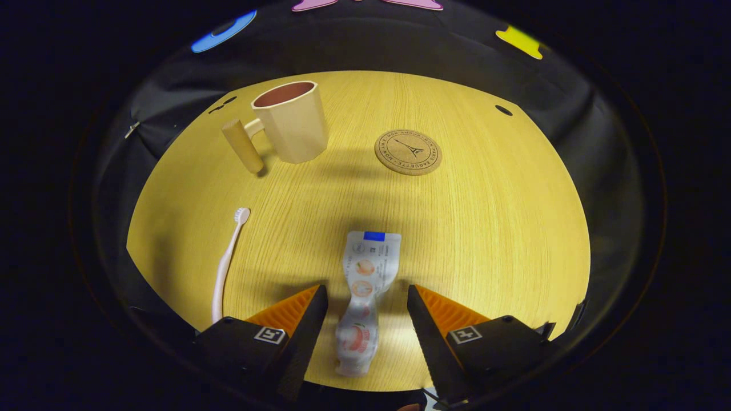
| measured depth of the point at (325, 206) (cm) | 19 |
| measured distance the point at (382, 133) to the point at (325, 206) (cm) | 15 |
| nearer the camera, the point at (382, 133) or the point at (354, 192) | point at (354, 192) |
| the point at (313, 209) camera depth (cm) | 19 |
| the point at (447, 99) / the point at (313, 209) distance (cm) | 38 |
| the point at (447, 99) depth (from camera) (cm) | 31 |
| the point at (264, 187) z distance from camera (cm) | 20 |
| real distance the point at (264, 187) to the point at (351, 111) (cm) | 20 |
